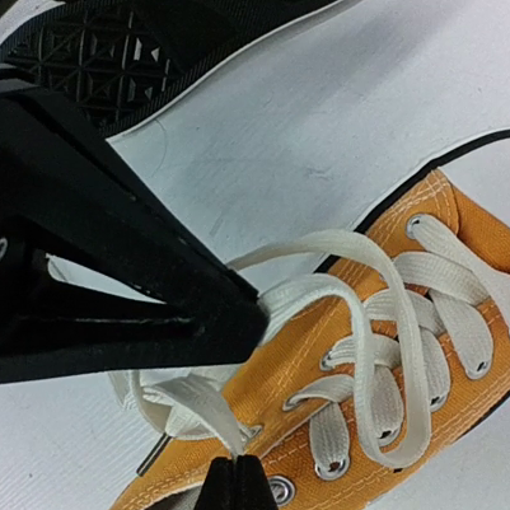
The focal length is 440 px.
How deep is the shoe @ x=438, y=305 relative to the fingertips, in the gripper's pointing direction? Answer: 1.4 inches
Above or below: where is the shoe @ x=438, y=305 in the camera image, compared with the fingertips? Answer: above
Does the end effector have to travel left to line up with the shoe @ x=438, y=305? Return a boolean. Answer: false
